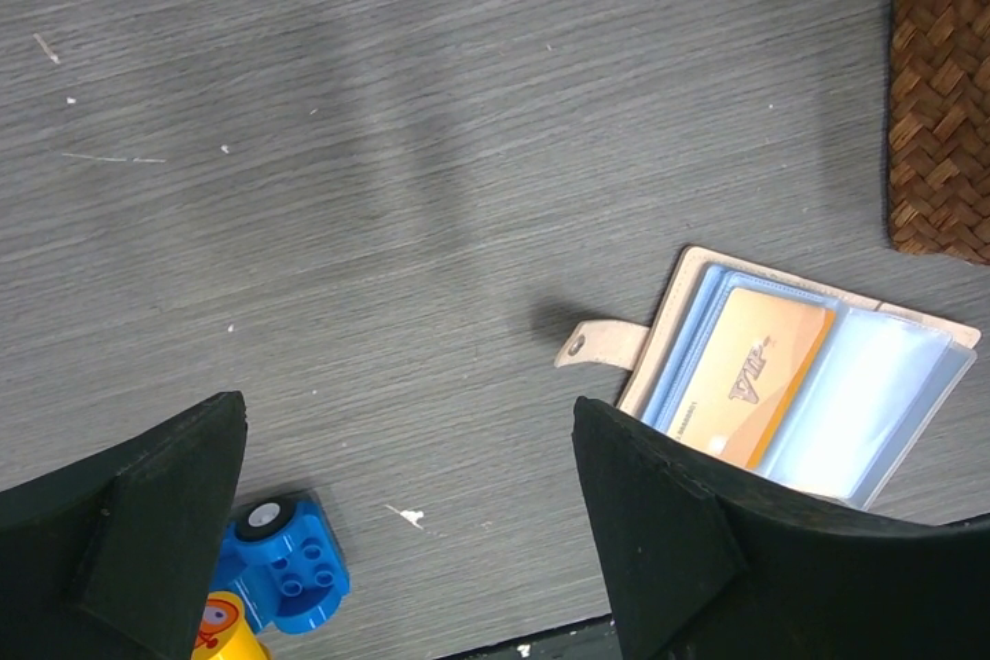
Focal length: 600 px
fingertip-to-beige card holder @ x=622, y=344 lateral offset: Right: 96 millimeters.
left or right from the fingertips to the yellow-tan card @ x=767, y=333: Right.
viewer distance to the beige card holder @ x=622, y=344: 269 millimeters.
the brown woven divided basket @ x=946, y=40 horizontal side vs hand: Right.
